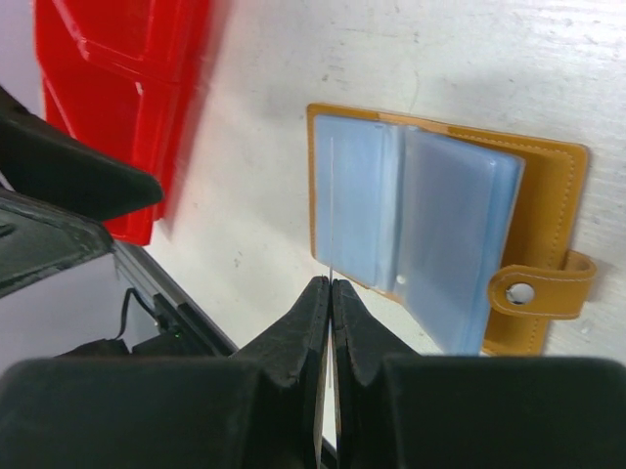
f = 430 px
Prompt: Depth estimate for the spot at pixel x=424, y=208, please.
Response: Roughly 0.204 meters.

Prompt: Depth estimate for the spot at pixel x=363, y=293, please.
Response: Roughly 0.270 meters.

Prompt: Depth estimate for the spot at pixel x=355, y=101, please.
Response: Roughly 0.232 meters.

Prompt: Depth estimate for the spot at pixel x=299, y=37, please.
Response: Roughly 0.253 meters.

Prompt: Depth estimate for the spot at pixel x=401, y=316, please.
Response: Roughly 0.250 meters.

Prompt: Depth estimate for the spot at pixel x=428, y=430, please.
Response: Roughly 0.029 meters.

